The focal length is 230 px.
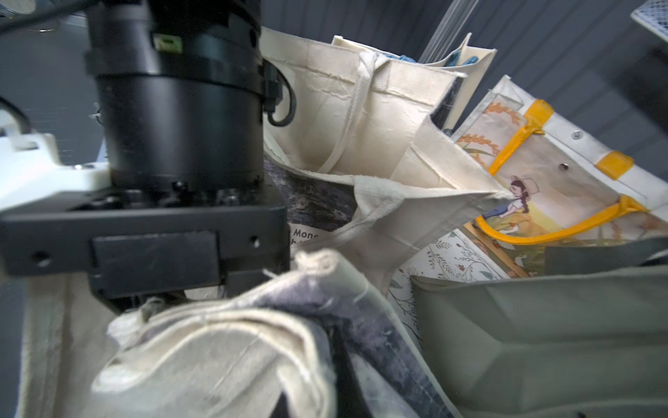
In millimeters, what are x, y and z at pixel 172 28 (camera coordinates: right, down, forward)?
(-45, -48, 69)

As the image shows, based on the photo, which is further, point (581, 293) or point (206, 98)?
point (581, 293)

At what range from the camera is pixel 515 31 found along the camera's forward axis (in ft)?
1.901

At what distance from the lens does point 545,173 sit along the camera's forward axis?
1.215ft

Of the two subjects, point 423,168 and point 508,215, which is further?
point 508,215

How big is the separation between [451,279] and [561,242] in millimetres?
179

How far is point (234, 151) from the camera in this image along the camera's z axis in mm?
83

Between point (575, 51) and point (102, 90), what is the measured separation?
75.7cm

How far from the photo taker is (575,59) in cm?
47.9

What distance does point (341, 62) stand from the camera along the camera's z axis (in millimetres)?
269

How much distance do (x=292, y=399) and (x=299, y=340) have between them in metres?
0.013

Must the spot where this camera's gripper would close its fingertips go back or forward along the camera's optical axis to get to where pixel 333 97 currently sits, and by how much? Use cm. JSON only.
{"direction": "forward", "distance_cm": 19.6}

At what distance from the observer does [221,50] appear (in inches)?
2.96

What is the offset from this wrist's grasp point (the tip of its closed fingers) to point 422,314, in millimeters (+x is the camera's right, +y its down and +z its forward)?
(162, 117, 290)

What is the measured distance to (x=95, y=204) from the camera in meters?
0.062

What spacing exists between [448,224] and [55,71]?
0.722 meters

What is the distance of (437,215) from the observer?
0.741 feet

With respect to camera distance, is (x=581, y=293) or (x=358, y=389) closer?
(x=358, y=389)

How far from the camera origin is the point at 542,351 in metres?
0.272

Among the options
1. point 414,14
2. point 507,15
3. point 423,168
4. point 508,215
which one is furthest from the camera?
point 414,14

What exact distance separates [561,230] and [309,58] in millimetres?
476

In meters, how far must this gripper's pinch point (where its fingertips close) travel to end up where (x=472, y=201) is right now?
0.157

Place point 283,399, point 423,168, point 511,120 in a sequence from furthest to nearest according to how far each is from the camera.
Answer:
point 511,120 > point 423,168 > point 283,399

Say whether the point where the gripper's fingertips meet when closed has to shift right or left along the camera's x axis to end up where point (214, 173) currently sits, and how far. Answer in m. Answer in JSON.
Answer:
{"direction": "left", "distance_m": 0.038}

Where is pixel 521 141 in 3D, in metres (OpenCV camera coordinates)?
(0.304, -0.091, 0.360)

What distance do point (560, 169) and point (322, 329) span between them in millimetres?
459

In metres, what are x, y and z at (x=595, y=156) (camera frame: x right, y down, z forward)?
(0.473, -0.078, 0.407)
